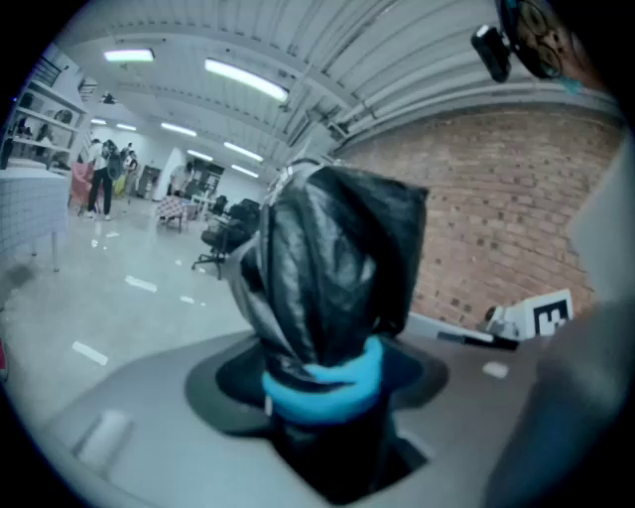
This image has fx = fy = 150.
Tell me how far into the scene the surface at (204, 173) sits, measured from the camera. [m] A rough figure will do. Answer: The camera is 3.9 m from the surface at (204, 173).
Is the gap between the camera and the surface at (317, 126) smaller than 0.8 m? (Y/N) Answer: N
If I'm looking through this camera, how far away is the surface at (301, 145) (m)? A rough figure will do. Answer: I'd estimate 2.6 m.
Depth ordering question: the surface at (442, 186) in front of the surface at (268, 126) relative to the camera? (Y/N) Answer: Y
Does the surface at (286, 115) lie farther from the camera than the surface at (448, 189)? (Y/N) Answer: Y
Can you estimate how far the surface at (268, 126) is from the surface at (442, 186) (m)? A rough figure will do. Answer: Roughly 3.5 m in a straight line.
